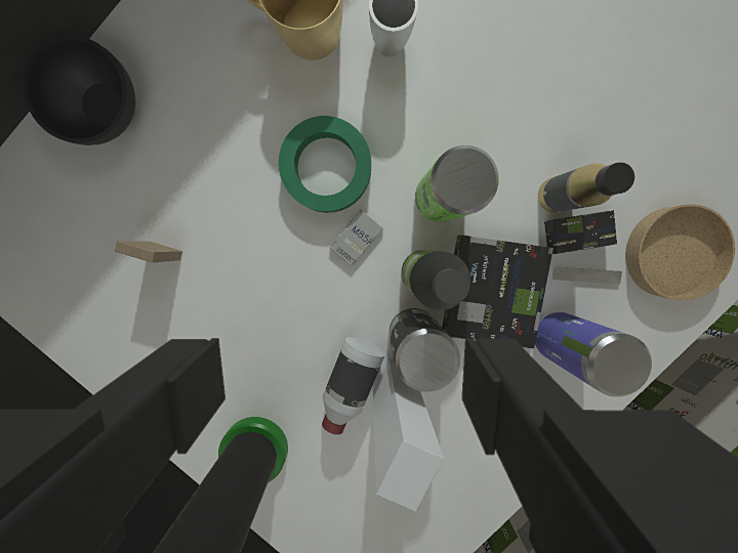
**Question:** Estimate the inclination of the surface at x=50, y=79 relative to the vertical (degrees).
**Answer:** 28 degrees

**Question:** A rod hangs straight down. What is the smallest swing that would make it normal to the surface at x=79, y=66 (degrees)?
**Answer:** 46 degrees

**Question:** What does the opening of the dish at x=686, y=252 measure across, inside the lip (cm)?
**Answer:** 11.6 centimetres

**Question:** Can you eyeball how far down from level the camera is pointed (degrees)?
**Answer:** 85 degrees

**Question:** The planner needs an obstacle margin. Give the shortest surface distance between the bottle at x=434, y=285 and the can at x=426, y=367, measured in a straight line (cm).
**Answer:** 1.8 centimetres

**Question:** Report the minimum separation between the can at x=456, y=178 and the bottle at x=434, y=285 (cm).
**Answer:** 3.8 centimetres

